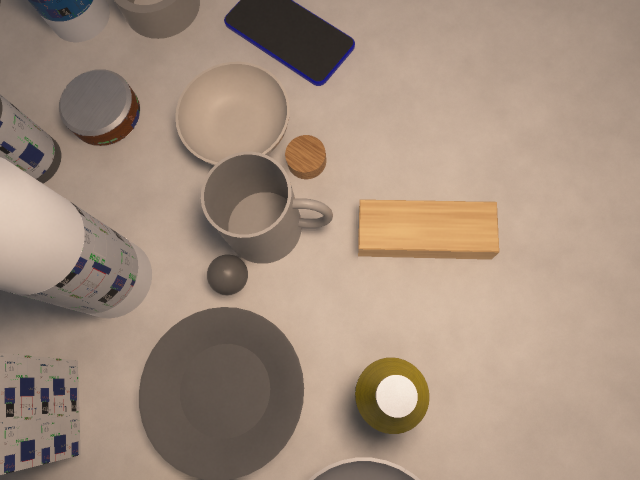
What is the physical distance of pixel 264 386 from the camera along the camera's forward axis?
54.9 cm

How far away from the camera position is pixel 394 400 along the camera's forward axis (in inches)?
15.44

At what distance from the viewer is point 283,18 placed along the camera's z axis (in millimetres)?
659

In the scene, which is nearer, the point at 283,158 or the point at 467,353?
the point at 467,353

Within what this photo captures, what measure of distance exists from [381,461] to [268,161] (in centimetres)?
29.0

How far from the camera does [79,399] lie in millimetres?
560

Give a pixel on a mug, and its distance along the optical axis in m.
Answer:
(255,205), 0.601 m

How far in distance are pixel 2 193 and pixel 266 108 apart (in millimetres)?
336

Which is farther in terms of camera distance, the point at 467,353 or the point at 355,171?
the point at 355,171

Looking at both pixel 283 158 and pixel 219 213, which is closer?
pixel 219 213

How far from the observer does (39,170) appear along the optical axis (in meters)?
0.606

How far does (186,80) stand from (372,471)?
48.5 centimetres

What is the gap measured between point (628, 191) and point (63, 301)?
581 mm

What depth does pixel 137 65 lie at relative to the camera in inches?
26.09

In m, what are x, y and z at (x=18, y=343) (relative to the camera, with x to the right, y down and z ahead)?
(-0.325, 0.111, 0.579)

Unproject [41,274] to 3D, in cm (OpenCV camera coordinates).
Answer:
(-21.0, 2.6, 40.6)

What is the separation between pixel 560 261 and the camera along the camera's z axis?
1.866ft

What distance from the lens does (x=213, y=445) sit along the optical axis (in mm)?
533

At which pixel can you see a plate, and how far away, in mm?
[221, 393], 549 mm
